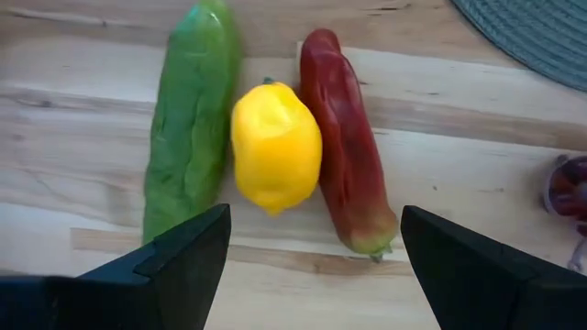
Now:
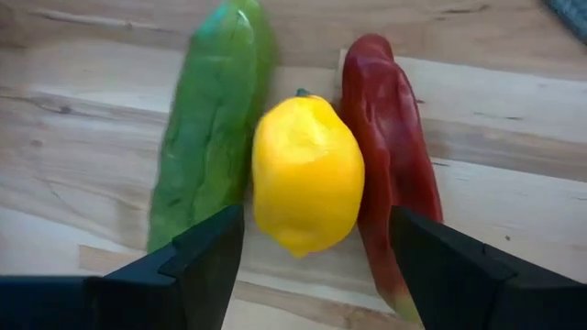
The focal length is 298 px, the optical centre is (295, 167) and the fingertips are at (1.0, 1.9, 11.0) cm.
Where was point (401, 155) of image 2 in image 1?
[349, 128]
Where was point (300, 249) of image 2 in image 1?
[274, 207]
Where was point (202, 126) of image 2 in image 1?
[186, 112]
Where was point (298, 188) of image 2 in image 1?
[271, 157]
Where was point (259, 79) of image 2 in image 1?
[230, 70]
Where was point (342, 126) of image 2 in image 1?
[302, 106]
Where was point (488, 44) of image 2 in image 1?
[413, 35]
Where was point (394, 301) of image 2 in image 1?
[352, 243]
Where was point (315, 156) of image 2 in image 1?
[282, 132]
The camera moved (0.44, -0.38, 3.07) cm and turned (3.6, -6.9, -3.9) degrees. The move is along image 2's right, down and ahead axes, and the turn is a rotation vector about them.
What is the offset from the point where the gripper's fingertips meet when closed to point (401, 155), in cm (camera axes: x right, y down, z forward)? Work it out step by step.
Match in image 1: (349, 128)
Lens distortion: small, but the shift is too small to rely on once the turn is undone
Depth by eye ≈ 12.0 cm
Right of the camera = (x - centre x) × depth / focal length = (401 - 295) × 12.0 / 298 = 4.3 cm
Down from the camera = (y - centre y) × depth / focal length = (155 - 167) × 12.0 / 298 = -0.5 cm
Offset = (right, down, depth) - fingertips = (4.3, -0.5, 12.0) - (1.0, 1.9, 11.0) = (3.3, -2.4, 1.0) cm
If I closed now, would that point be between the fingertips? no
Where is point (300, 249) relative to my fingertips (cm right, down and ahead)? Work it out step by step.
Match in image 1: (274, 207)
Lens distortion: small
With the camera's turn undone = (274, 207) rotated by (-3.6, 6.9, 3.9) degrees = (307, 226)
Parallax in y = 226 - 249 = -23 px
Pixels from centre = 226 - 167 = 59 px
Depth = (focal length × move down - pixels from centre × move ahead) / parallax = (298 × (-0.38) - 59 × 3.07) / (-23) = (-113.24 - 181.13) / (-23) = -294.37 / (-23) = 12.8 cm
Right of the camera = (x - centre x) × depth / focal length = (300 - 295) × 12.8 / 298 = 0.2 cm
Down from the camera = (y - centre y) × depth / focal length = (249 - 167) × 12.8 / 298 = 3.5 cm
Offset = (right, down, depth) - fingertips = (0.2, 3.5, 12.8) - (1.0, 1.9, 11.0) = (-0.8, 1.6, 1.8) cm
If I closed now, would that point be between the fingertips? no
